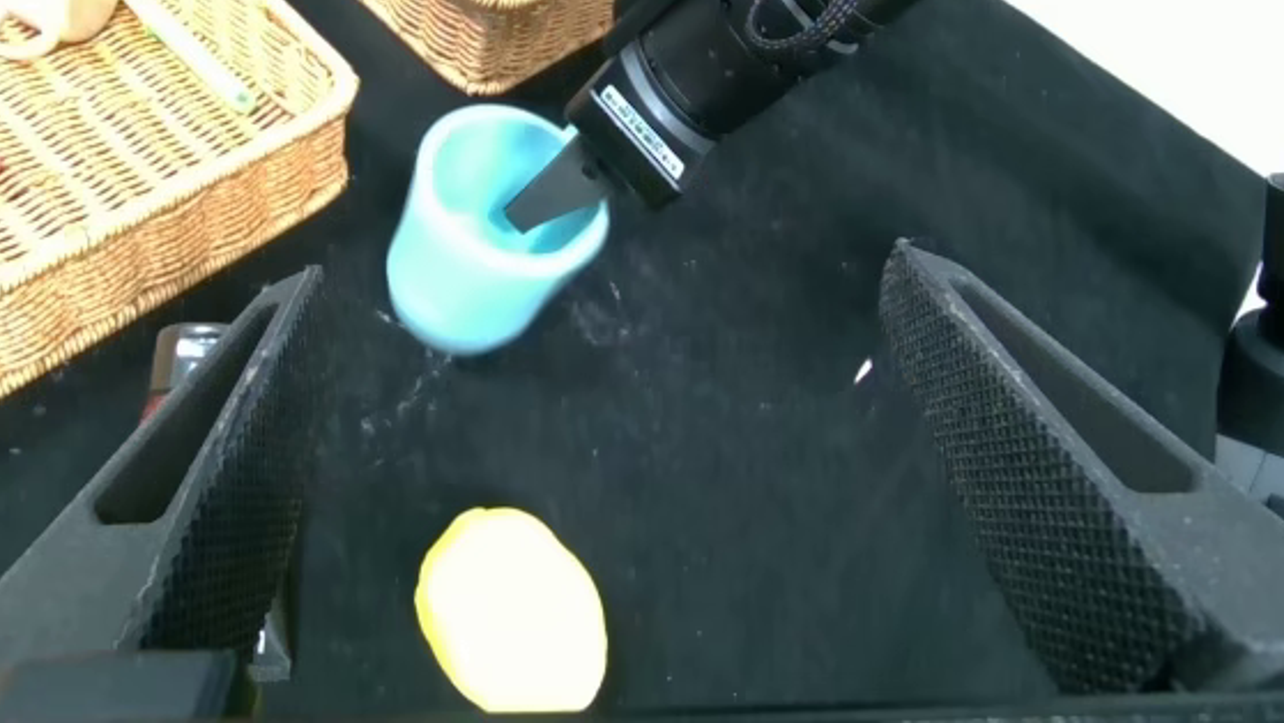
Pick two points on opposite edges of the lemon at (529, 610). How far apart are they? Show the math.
True size ≈ 6.7 cm
Edge pixels: (415, 610), (604, 610)
Size in pixels = 604 - 415 = 189 px
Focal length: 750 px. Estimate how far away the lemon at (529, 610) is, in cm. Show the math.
Distance from the camera = focal length × true size / size in pixels = 750 × 6.7 / 189 = 26.6 cm
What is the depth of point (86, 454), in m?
0.295
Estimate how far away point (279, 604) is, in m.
0.276
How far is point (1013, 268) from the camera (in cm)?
49.6
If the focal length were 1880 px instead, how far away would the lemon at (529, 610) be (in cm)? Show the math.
Distance from the camera = focal length × true size / size in pixels = 1880 × 6.7 / 189 = 66.6 cm
